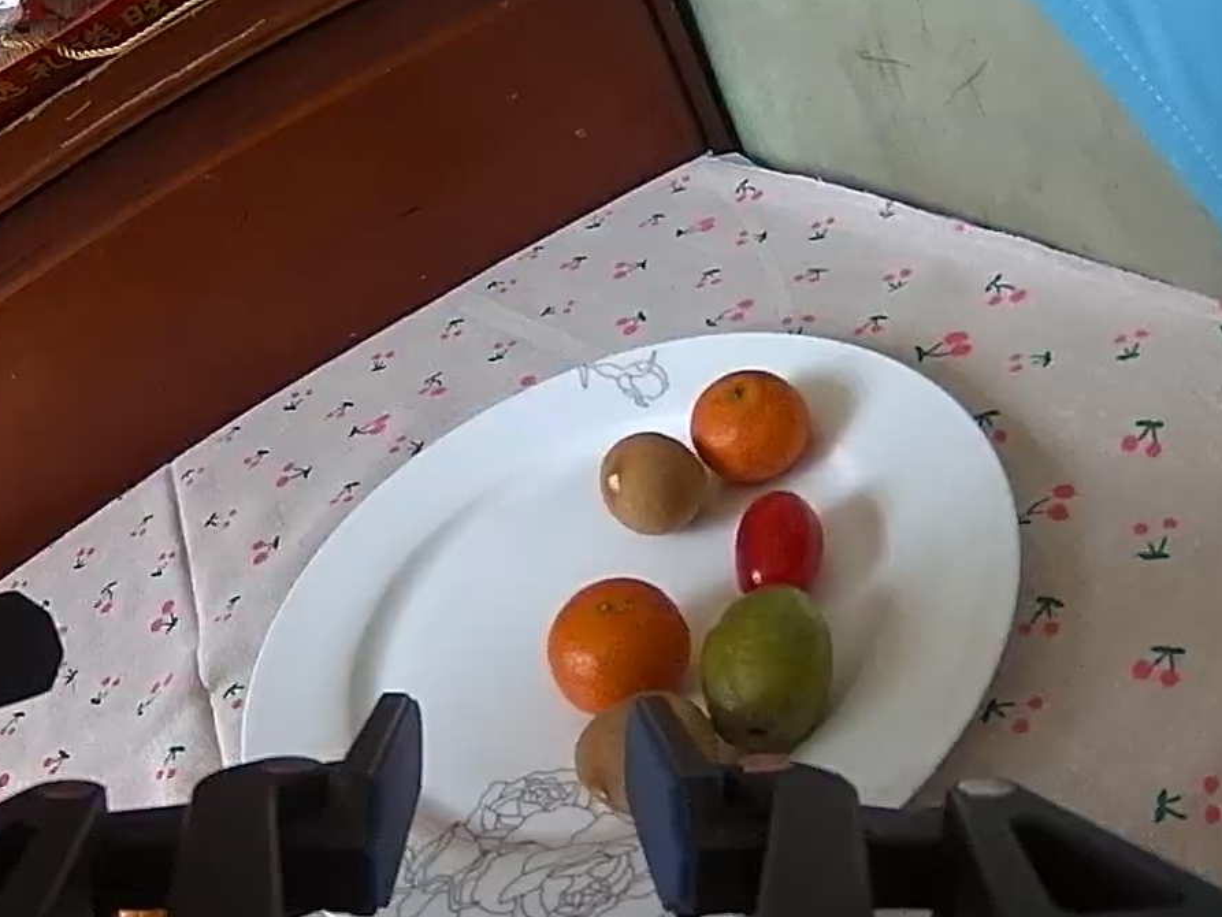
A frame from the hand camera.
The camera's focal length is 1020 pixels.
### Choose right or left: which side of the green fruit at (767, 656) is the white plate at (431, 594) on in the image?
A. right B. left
B

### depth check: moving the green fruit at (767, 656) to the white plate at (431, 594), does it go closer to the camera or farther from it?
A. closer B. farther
B

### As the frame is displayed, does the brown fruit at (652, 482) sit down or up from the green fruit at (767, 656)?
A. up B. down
A

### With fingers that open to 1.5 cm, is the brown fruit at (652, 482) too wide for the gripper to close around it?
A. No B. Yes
B

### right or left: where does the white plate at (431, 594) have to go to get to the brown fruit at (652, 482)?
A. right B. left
A

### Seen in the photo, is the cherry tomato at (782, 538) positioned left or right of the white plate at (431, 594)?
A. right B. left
A

